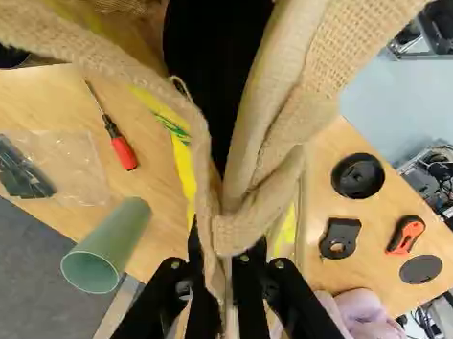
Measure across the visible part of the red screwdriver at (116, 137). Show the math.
True size ≈ 17.0 cm
Endpoints: (89, 83), (132, 168)
Size in the image = √((132 - 89)² + (168 - 83)²) = 95 px
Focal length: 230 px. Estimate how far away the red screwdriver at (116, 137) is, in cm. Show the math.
Distance = focal length × true size / size in the image = 230 × 17.0 / 95 = 41.2 cm
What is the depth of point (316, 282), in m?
0.56
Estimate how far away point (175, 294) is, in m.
0.12
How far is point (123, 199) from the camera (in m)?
0.50
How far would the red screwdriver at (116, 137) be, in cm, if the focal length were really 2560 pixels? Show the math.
Distance = focal length × true size / size in the image = 2560 × 17.0 / 95 = 458.1 cm
